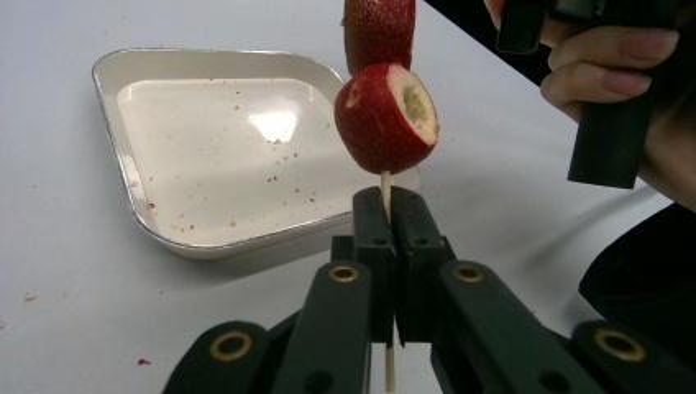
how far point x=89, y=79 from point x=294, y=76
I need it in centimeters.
13.0cm
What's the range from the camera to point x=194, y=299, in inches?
5.5in
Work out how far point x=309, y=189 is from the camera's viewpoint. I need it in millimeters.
196mm
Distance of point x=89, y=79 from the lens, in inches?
8.1in
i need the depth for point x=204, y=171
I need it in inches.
7.1in
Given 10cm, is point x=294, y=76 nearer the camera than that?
no
